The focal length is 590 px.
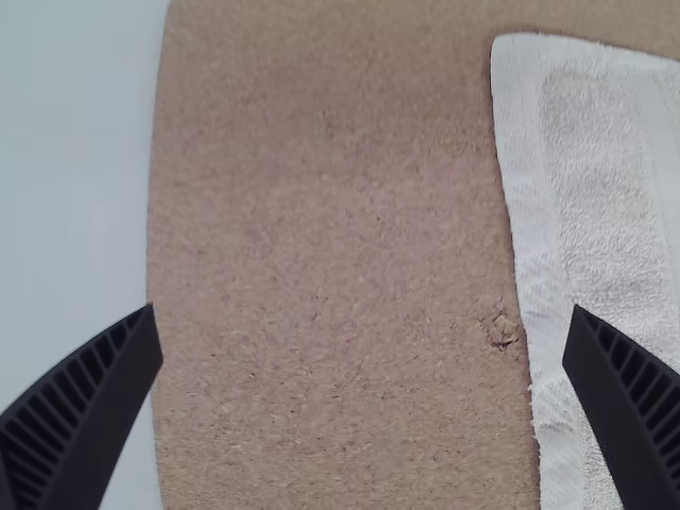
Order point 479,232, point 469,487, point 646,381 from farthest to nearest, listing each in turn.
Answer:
point 479,232 → point 469,487 → point 646,381

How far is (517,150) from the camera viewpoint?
20.8cm

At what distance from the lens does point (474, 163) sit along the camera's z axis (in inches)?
8.16

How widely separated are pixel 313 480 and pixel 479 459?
0.054 metres

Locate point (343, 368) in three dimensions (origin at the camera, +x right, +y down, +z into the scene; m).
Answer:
(-0.007, 0.033, 0.186)

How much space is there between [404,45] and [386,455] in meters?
0.155

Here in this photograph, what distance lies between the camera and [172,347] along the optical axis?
187mm

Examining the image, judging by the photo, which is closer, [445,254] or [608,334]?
[608,334]

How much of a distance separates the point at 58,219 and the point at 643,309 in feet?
0.740

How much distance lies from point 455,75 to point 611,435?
0.523ft

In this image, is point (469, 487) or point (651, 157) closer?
point (469, 487)

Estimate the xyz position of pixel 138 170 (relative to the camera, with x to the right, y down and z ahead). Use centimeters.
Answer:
(-8.6, -3.6, 20.5)

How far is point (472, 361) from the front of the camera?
0.188m

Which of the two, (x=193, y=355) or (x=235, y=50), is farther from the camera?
(x=235, y=50)

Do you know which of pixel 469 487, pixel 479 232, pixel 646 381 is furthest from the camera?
pixel 479 232

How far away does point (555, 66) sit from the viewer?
0.221m

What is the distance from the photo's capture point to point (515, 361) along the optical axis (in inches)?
7.45

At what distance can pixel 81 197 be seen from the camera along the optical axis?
0.202 m

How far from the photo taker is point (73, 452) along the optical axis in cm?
8.0

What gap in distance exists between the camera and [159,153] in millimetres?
205

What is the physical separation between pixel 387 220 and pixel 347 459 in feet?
0.266

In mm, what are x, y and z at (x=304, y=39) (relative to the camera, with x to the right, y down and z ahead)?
(-25, -91, 221)

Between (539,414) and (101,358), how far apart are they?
141 mm
